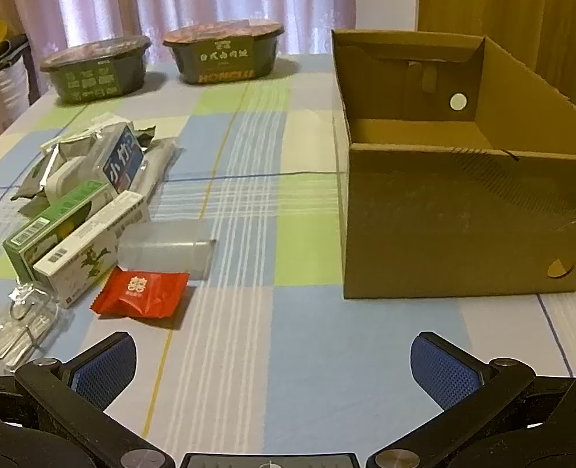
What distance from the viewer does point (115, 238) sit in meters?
0.374

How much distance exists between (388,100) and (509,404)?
1.809 feet

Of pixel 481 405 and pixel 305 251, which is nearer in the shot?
pixel 481 405

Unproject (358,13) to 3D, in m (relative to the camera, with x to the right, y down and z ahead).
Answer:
(0.267, -0.812, 1.446)

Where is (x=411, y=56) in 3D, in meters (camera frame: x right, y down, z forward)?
(0.164, -0.233, 0.523)

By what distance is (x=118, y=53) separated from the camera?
655 millimetres

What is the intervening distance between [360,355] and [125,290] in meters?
0.189

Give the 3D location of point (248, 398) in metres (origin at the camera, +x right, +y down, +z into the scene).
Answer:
(-0.025, 0.108, 0.272)

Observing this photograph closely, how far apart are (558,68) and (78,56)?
3.412ft

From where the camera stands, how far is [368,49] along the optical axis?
0.523 m

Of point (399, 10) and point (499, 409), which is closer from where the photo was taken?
point (499, 409)

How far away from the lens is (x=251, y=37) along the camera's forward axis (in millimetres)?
667

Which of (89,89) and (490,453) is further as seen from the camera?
(89,89)

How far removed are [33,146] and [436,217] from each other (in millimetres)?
601

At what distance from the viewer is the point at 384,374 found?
0.928ft

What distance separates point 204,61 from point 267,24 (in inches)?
5.35

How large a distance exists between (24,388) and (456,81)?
1.969 ft

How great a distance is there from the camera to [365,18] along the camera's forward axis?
4.378ft

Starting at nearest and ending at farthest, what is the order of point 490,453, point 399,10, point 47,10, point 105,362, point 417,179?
point 490,453 → point 105,362 → point 417,179 → point 399,10 → point 47,10

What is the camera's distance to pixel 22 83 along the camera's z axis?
145.2cm

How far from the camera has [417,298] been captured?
0.335 meters

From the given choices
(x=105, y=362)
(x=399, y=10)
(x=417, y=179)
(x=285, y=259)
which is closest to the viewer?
(x=105, y=362)

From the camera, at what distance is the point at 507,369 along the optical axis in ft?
0.273
